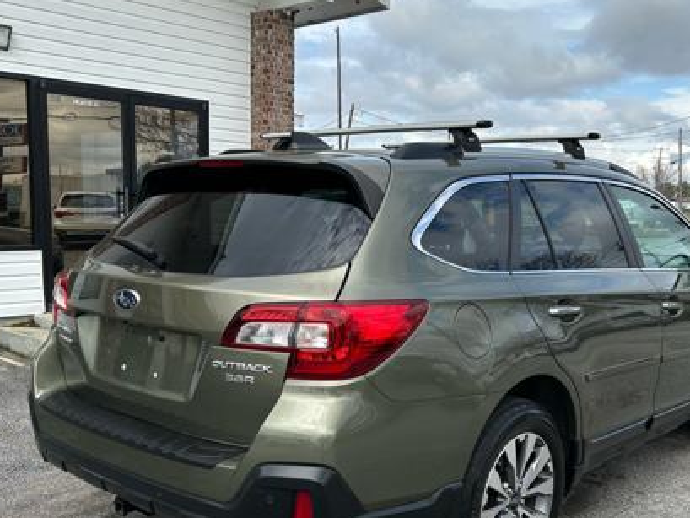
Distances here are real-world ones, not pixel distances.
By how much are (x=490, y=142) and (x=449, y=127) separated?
63cm

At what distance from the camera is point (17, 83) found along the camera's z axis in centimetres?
828

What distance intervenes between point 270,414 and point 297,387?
124mm

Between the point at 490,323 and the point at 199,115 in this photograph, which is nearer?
the point at 490,323

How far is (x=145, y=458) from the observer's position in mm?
2786

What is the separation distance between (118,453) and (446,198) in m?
1.49

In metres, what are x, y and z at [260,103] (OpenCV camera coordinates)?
(-1.04, -1.91, 10.30)

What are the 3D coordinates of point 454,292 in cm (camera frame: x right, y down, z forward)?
(38, 12, 282)

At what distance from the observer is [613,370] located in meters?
3.59

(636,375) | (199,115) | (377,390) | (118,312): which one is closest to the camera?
(377,390)

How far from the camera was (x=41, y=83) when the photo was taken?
839 cm

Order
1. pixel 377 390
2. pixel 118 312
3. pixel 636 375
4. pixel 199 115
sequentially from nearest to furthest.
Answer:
pixel 377 390 < pixel 118 312 < pixel 636 375 < pixel 199 115

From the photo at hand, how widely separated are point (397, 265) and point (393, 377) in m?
0.38

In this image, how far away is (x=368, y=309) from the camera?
101 inches

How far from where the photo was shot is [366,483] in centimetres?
252

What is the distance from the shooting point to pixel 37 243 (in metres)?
8.47

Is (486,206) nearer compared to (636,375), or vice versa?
(486,206)

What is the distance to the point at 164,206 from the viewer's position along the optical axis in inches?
131

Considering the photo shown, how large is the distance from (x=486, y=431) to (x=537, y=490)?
1.56ft

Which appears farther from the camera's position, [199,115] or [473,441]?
[199,115]

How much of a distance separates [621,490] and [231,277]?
268 centimetres

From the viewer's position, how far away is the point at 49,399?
332 cm

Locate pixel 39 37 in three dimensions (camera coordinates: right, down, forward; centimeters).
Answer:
(-302, -218, 838)
